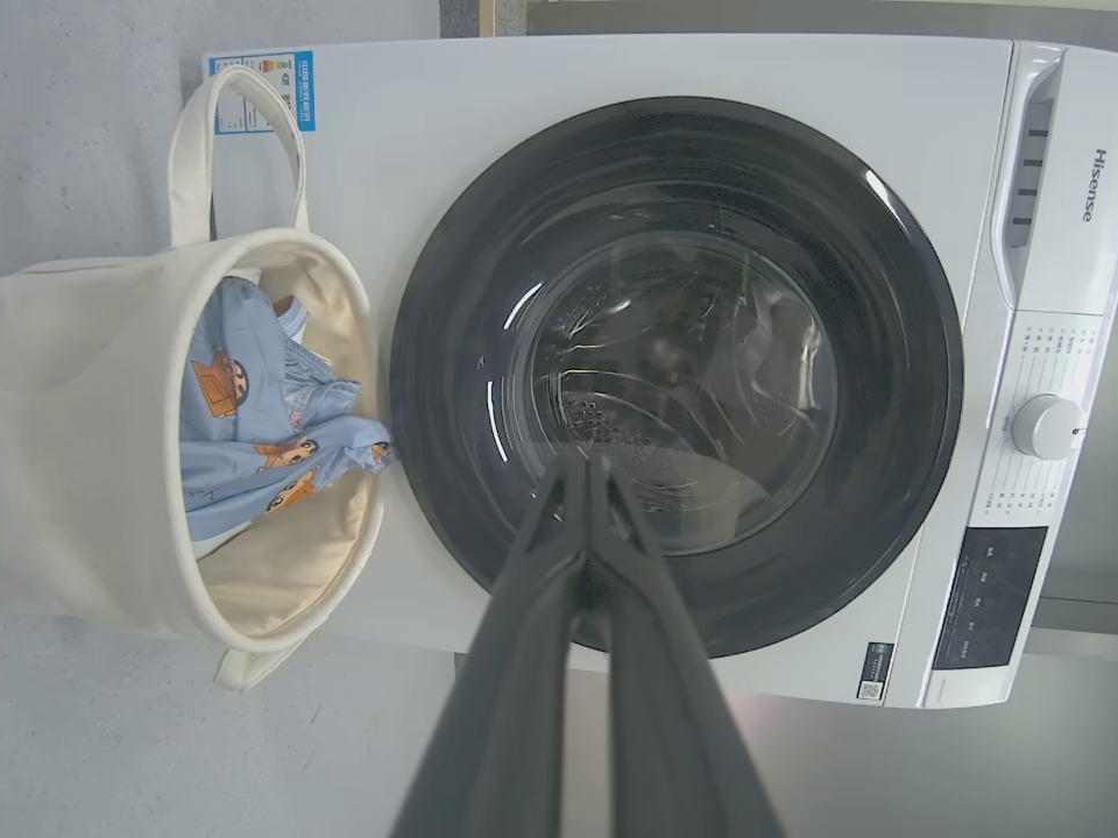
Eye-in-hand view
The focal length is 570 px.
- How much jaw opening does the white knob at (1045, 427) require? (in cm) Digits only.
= 5.2
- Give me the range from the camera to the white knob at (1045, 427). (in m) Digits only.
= 0.470
